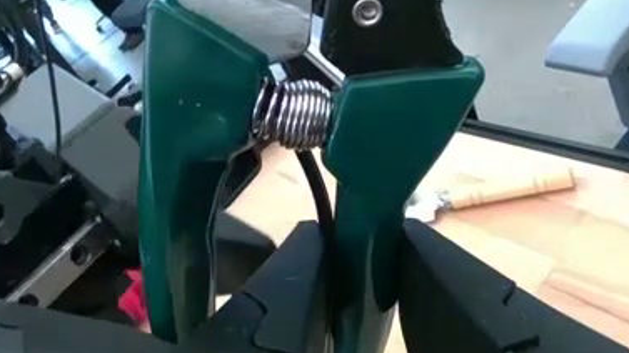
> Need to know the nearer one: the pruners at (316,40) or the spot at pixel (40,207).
pruners at (316,40)
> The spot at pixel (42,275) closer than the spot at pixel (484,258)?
yes
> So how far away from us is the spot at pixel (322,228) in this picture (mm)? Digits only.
100
